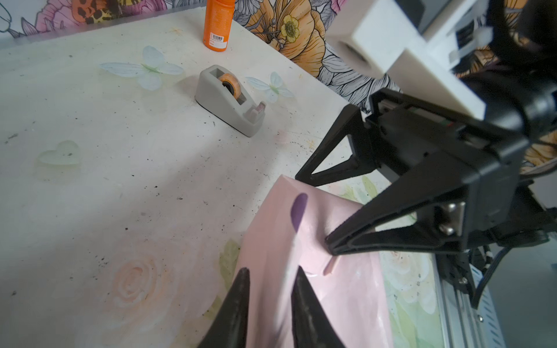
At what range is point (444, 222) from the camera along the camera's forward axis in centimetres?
11.3

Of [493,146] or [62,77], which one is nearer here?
[493,146]

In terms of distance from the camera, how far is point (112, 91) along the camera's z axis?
28.5cm

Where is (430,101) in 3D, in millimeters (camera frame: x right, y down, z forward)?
(100, -39, 123)

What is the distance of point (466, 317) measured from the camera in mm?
313

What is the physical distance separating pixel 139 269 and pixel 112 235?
0.04 metres

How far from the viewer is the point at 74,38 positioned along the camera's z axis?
0.31m

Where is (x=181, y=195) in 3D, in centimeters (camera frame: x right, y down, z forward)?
(-11.2, 3.3, 24.4)

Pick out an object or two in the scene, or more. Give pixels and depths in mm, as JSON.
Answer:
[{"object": "grey tape dispenser", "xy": [229, 99], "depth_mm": 312}, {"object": "paper", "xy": [347, 301], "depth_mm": 116}]

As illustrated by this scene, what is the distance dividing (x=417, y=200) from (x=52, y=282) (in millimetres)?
277

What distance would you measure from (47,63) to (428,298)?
2.117 feet

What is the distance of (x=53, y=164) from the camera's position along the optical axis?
0.21 meters

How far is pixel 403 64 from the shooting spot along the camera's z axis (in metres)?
0.10

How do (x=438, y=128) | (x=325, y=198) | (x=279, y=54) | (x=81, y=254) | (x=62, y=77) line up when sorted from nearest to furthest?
(x=438, y=128), (x=325, y=198), (x=81, y=254), (x=62, y=77), (x=279, y=54)

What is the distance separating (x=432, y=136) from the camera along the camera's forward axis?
0.352ft

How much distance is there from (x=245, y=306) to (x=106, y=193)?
0.727ft

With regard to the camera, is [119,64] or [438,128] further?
[119,64]

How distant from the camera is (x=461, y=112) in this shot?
0.11 meters
